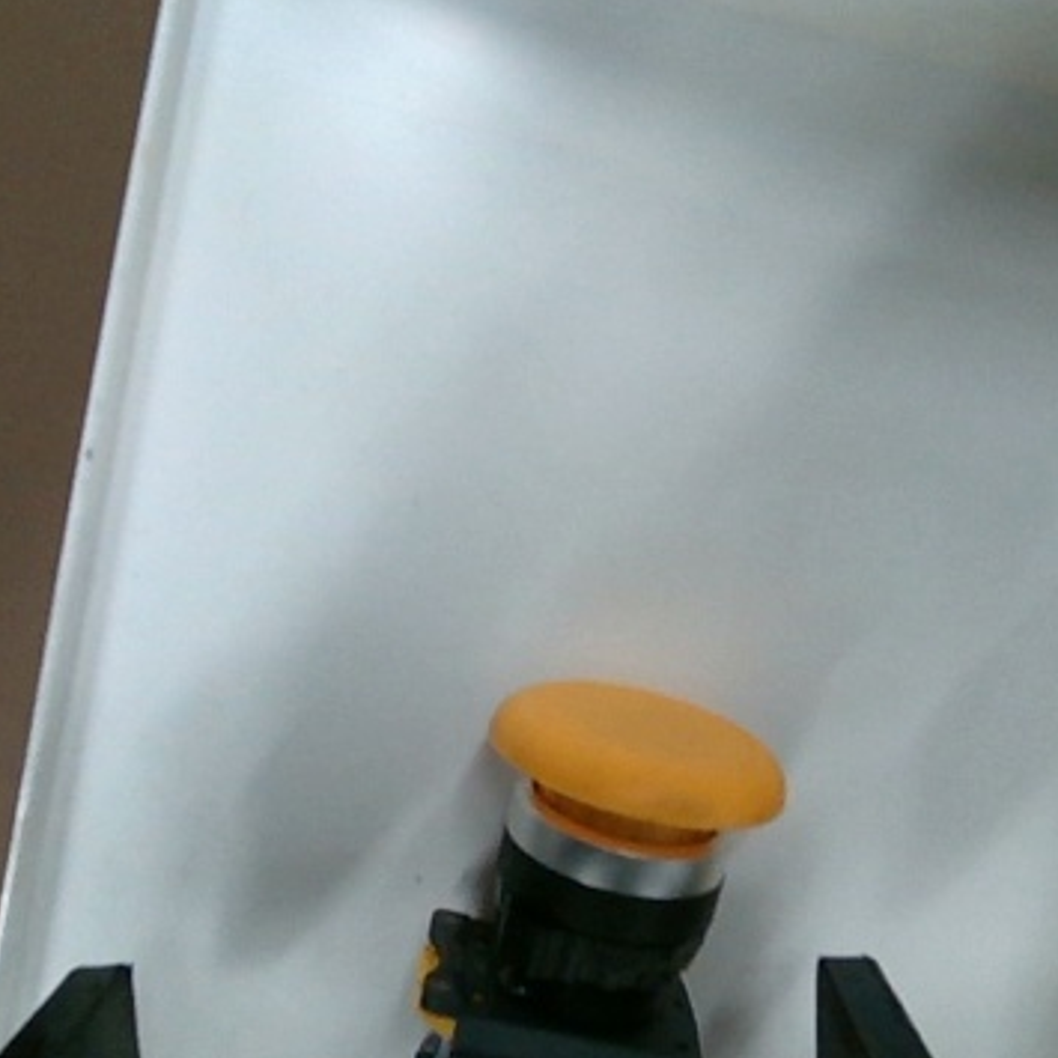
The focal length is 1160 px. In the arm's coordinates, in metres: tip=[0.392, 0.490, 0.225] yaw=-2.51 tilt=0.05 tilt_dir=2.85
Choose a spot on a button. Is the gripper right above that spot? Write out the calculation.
Button: at (621, 853)
Going straight down, the gripper lands at: (477, 978)
Gap right in the picture ≈ 0.019 m
Gap up in the picture ≈ 0.023 m
Picture right, in the arm's axes = (cos(yaw), sin(yaw)) = (cos(-2.51), sin(-2.51)) = (-0.807, -0.590)
Picture up, in the arm's axes = (-sin(yaw), cos(yaw)) = (0.590, -0.807)
Move = gap right * picture right + gap up * picture up = 0.019 * (-0.807, -0.590) + 0.023 * (0.590, -0.807) = (-0.002, -0.030) m
Goal = tip + move = (0.392, 0.490) + (-0.002, -0.030) = (0.390, 0.460) m
Length of the move = sqrt((-0.002)^2 + (-0.030)^2) = 0.030 m
Lined up (within 0.02 m)? 0.030 >= 0.02, so no
